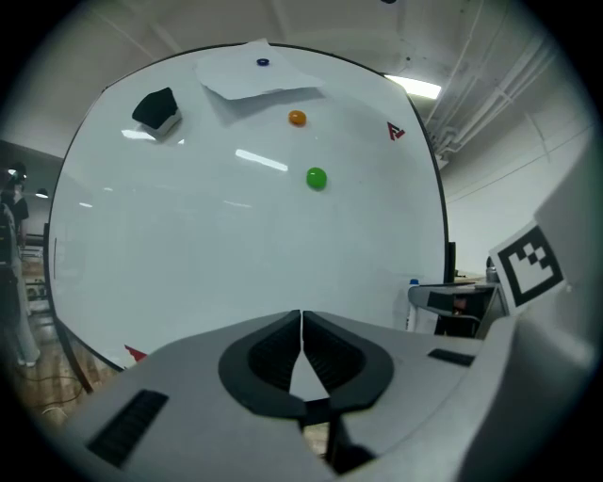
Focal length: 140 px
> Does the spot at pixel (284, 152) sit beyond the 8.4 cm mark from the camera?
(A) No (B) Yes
B
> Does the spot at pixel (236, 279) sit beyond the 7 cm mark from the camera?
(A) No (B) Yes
B
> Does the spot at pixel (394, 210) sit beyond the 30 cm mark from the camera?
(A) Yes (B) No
B
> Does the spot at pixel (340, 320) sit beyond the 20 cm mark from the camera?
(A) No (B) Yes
A
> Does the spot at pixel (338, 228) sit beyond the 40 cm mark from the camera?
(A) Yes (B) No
B
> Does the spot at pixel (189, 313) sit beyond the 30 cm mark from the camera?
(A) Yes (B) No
B
